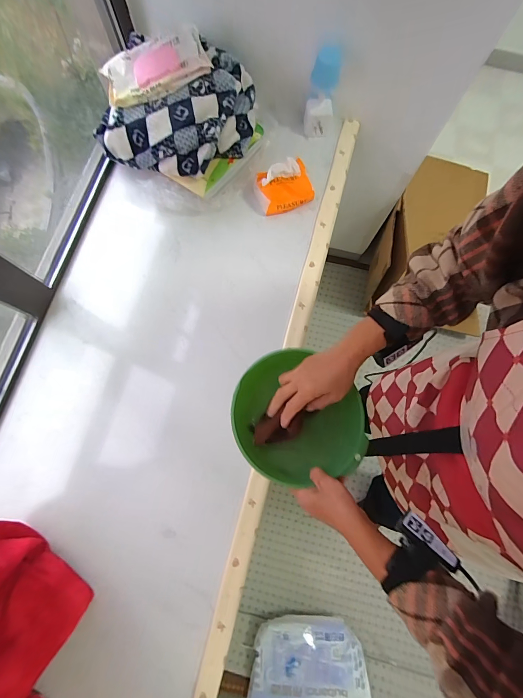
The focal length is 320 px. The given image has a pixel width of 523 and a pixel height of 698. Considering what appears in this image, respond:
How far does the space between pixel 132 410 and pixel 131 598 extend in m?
0.31

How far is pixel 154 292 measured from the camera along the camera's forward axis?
0.65 metres

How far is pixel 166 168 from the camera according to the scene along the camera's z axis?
0.64m

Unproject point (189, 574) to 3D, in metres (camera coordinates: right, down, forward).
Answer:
(-0.124, 0.389, 0.545)

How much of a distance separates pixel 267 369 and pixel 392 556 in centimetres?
28.0

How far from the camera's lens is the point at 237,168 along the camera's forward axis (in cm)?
66.1

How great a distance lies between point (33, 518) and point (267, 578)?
0.79 meters

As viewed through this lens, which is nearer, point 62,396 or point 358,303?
point 62,396

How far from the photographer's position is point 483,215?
28.8 cm

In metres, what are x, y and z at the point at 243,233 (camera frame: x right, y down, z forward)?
(-0.038, -0.247, 0.677)

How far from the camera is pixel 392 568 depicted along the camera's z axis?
34.3cm

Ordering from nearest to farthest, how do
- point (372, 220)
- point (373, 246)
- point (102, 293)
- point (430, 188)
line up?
point (102, 293) → point (372, 220) → point (373, 246) → point (430, 188)

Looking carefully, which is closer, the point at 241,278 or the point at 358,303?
the point at 241,278

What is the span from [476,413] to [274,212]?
568 mm

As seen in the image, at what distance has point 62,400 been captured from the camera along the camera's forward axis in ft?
1.98

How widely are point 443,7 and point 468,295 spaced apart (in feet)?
1.82

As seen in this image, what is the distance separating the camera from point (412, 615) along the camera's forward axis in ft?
1.01

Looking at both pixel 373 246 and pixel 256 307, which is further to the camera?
pixel 373 246

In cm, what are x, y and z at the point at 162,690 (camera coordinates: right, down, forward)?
(-16.0, 55.1, 51.1)

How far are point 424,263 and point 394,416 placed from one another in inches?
12.61

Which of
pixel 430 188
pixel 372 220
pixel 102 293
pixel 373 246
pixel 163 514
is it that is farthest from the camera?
pixel 430 188

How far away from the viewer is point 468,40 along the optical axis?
0.57 meters

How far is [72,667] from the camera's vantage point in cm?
50.7
